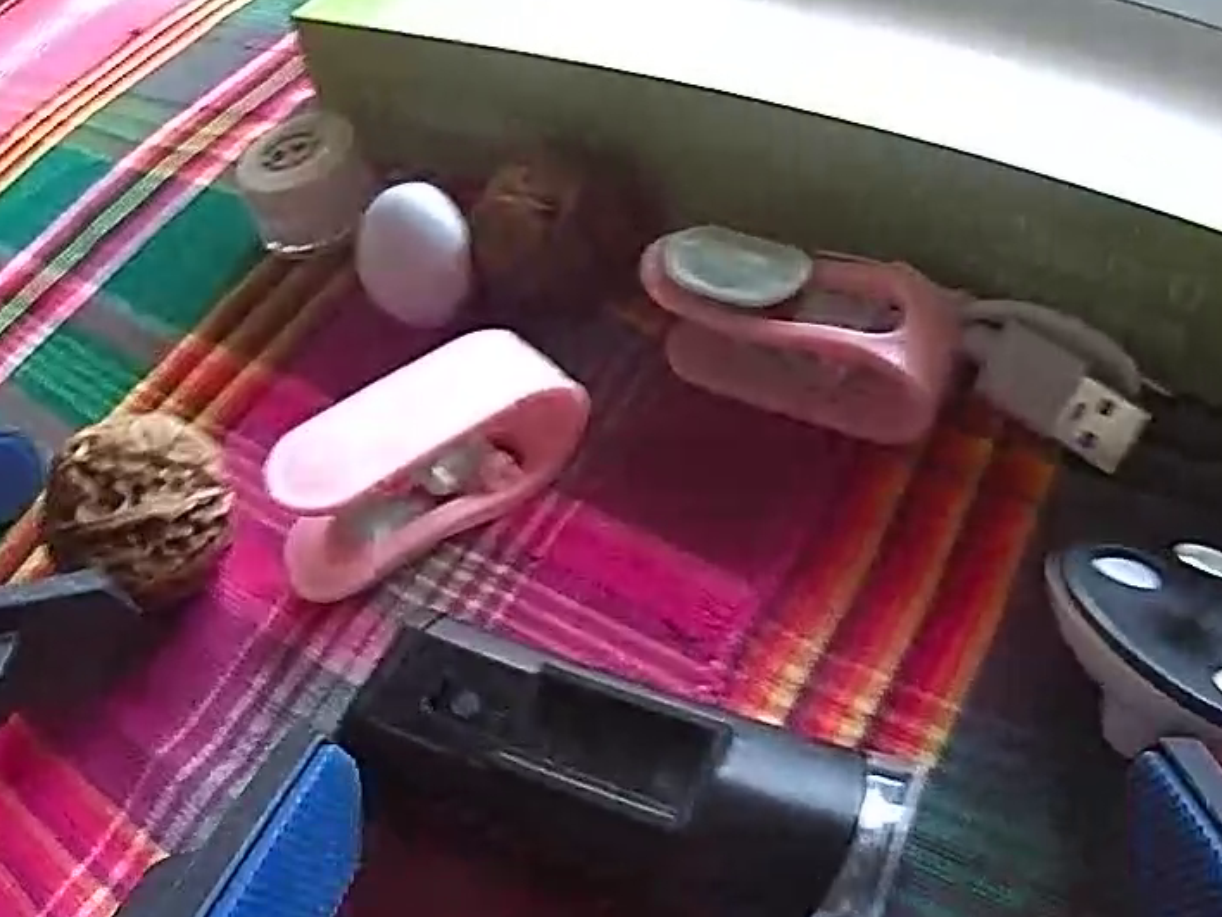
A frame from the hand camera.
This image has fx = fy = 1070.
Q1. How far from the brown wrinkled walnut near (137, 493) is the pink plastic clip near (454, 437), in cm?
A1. 5.1

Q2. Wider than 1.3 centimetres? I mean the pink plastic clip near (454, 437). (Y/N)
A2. Y.

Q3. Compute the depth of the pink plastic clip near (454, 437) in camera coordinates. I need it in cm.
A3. 14.1

